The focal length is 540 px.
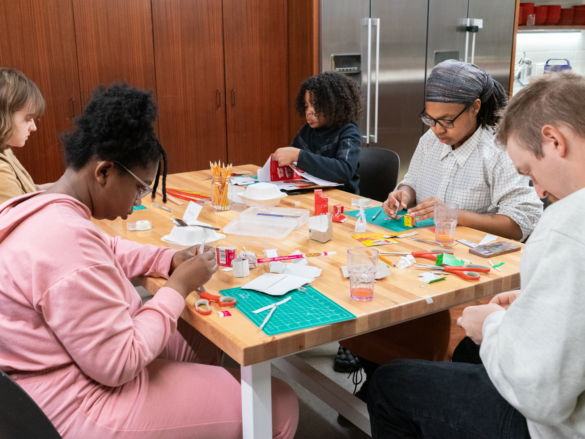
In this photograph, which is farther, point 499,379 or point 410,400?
point 410,400

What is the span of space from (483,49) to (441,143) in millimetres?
3240

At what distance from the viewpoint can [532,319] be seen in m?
0.84

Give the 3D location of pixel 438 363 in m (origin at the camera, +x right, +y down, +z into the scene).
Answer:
(0.36, 0.35, 1.33)

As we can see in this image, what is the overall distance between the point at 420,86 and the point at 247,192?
302cm

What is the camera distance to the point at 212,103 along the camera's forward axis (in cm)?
425

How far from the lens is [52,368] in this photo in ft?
3.52

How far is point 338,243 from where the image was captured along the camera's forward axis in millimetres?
1739

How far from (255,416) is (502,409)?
520mm

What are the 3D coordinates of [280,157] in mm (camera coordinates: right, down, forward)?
(-56, -299, 2601)

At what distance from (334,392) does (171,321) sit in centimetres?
73

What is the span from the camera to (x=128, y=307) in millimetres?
1157

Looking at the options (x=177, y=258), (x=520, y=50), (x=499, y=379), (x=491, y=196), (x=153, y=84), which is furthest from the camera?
(x=520, y=50)

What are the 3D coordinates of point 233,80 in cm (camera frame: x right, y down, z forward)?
(-47, -111, 431)

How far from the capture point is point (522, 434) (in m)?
1.08

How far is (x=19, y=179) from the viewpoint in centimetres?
207

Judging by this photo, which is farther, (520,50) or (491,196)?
(520,50)

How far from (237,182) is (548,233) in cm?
192

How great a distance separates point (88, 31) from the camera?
3644 millimetres

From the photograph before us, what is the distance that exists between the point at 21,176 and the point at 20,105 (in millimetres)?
300

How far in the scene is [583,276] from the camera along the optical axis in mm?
798

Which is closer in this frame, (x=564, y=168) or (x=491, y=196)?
(x=564, y=168)

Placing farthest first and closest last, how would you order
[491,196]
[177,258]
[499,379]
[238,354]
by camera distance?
[491,196]
[177,258]
[238,354]
[499,379]
